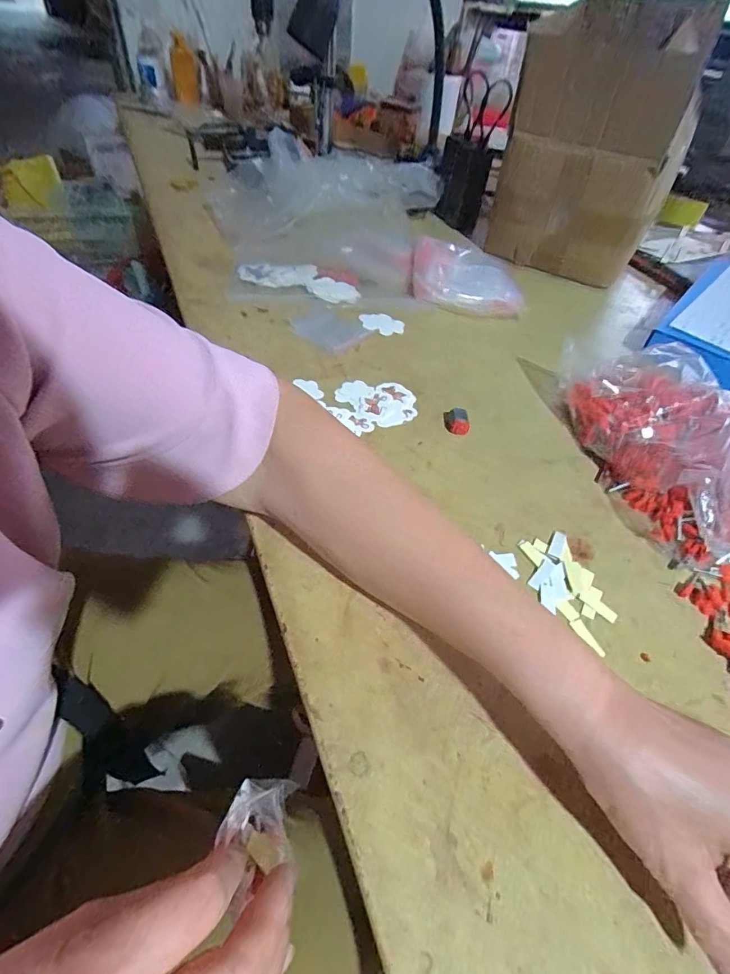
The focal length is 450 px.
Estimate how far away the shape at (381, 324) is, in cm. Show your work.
Edges: (358, 318), (403, 330)
Physical size ≈ 6.4 cm
Size in the image = √((403 − 358)² + (330 − 318)²) = 47 px
Depth = focal length × physical size / size in the image = 450 × 6.4 / 47 = 61.3 cm
